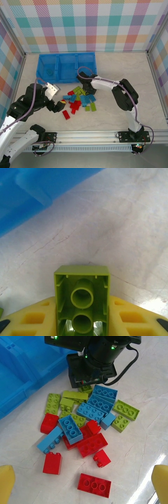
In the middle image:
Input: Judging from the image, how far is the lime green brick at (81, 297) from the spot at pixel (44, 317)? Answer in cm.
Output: 2.7 cm
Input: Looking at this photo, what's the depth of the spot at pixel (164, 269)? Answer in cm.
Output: 9.3 cm
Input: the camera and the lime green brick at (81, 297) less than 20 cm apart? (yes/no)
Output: yes
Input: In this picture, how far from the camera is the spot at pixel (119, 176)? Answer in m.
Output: 0.088 m
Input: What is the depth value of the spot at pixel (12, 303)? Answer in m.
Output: 0.109 m
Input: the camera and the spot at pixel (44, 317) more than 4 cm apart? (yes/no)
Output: yes
